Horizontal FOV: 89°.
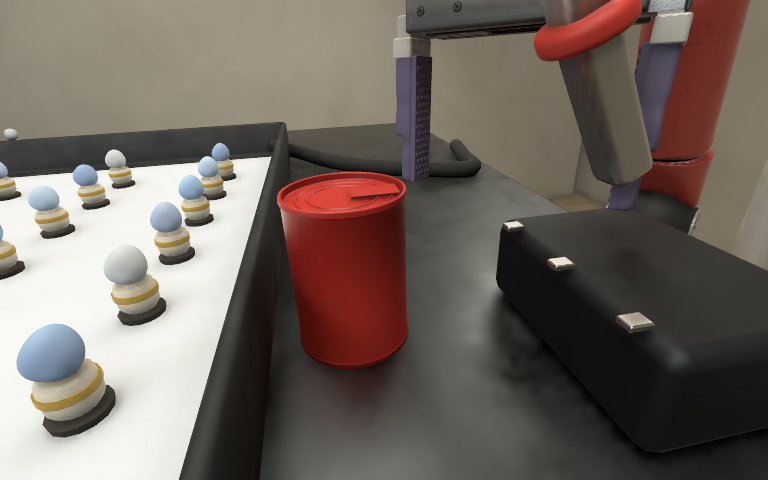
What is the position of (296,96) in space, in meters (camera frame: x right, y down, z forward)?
(-0.432, -0.708, 1.915)

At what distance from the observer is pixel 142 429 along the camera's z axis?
155 mm

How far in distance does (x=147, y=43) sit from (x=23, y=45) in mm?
481

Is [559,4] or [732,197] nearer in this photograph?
[559,4]

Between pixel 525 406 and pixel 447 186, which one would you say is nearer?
pixel 525 406

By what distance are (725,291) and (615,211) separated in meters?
0.089

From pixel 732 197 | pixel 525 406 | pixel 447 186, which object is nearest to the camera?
pixel 525 406

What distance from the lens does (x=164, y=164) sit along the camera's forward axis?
1.895ft

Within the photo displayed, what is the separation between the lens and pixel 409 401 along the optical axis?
6.94 inches

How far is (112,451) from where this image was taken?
147 mm

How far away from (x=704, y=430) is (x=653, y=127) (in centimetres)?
12.4

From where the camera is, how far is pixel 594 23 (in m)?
0.123

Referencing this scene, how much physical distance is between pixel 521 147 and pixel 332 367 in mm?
2305

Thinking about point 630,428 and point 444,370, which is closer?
point 630,428

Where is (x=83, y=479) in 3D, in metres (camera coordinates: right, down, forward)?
(-0.106, 0.085, 0.137)

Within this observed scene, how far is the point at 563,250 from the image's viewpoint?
0.642ft

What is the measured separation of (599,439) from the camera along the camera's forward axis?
156mm

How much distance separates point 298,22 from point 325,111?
15.98 inches

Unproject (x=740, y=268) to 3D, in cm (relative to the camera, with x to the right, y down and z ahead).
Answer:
(15.9, 1.3, 17.4)

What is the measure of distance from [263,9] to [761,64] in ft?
6.554

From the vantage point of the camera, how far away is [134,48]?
1.708 m

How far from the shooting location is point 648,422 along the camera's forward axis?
5.55 inches

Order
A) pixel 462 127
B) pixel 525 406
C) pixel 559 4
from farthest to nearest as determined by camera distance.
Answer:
pixel 462 127
pixel 525 406
pixel 559 4
